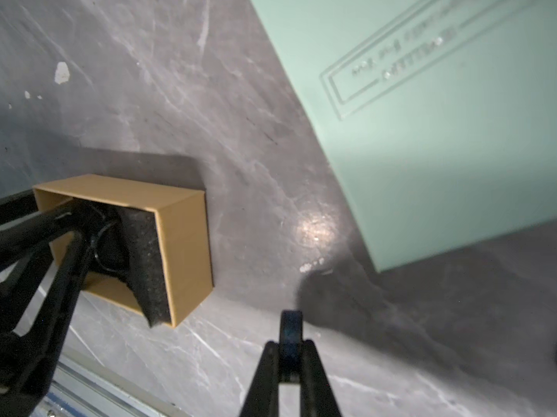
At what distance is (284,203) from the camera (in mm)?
100

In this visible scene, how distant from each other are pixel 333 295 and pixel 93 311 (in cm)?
17.6

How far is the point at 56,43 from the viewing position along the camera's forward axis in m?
0.125

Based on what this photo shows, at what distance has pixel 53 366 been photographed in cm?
11.2

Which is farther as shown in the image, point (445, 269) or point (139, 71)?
point (139, 71)

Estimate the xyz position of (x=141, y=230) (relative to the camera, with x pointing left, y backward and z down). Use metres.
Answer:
(0.054, -0.104, 0.008)

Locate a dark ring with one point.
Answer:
(290,321)

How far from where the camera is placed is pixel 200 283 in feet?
0.391

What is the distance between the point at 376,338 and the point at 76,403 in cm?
28.7

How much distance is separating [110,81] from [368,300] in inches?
5.49

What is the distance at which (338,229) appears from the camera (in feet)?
0.308

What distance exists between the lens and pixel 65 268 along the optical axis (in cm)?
11.6

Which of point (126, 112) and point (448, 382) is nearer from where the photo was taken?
point (448, 382)

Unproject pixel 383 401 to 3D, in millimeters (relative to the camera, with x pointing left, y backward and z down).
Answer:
(-43, -107, 74)

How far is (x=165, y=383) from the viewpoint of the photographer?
0.173m

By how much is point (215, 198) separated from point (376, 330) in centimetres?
8.1

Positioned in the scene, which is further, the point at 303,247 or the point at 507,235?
the point at 303,247

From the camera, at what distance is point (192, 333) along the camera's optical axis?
0.146 metres
